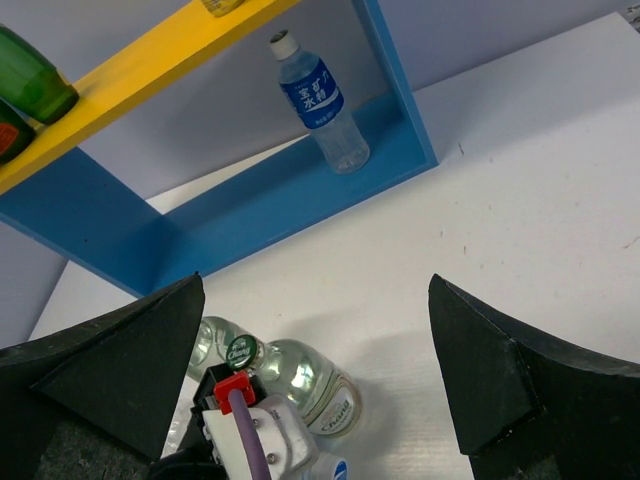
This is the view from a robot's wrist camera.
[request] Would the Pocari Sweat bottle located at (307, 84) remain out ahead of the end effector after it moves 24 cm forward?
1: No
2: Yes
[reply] 2: Yes
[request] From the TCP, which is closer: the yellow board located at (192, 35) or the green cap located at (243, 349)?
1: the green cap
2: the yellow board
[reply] 1: the green cap
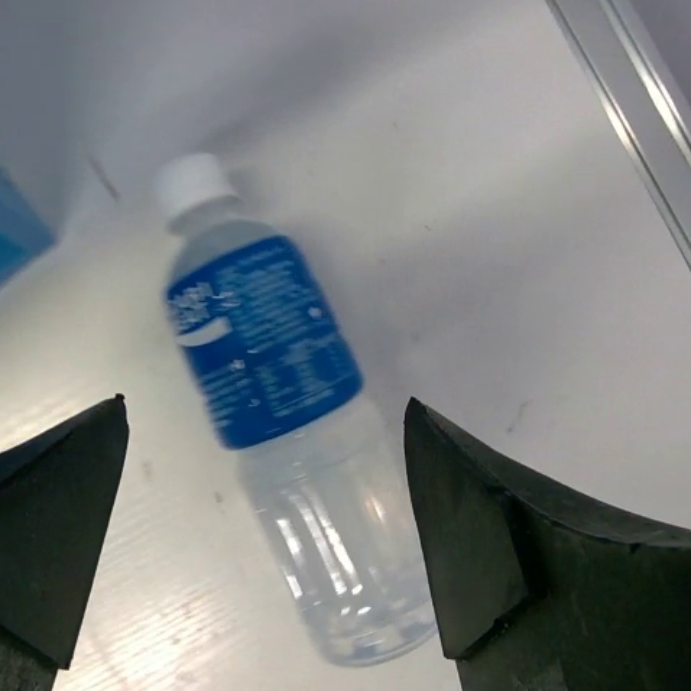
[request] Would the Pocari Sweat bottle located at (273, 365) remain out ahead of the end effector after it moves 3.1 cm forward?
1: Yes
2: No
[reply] 1: Yes
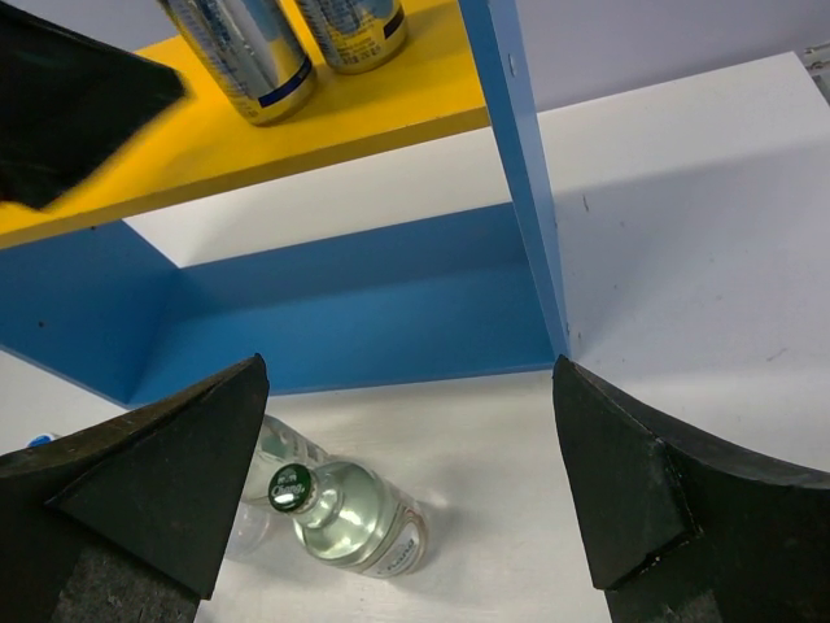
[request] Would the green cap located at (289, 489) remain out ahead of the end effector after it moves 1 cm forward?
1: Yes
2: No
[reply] 1: Yes
